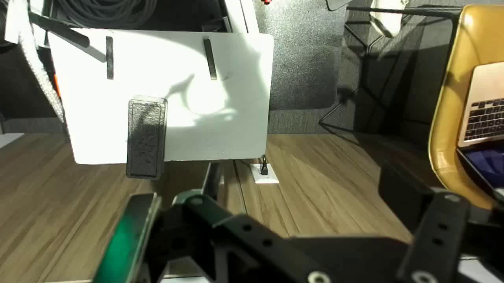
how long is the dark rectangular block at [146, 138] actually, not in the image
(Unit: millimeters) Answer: My estimate is 122 mm.
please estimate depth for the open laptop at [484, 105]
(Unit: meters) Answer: Somewhere near 0.699 m.
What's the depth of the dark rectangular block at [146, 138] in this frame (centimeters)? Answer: Around 42.6 cm.
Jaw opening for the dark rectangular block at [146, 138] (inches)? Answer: Roughly 2.2 in.
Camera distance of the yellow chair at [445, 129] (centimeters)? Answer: Depth: 71.5 cm.
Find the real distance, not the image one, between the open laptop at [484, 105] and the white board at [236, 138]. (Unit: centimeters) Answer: It comes to 63.7 cm.
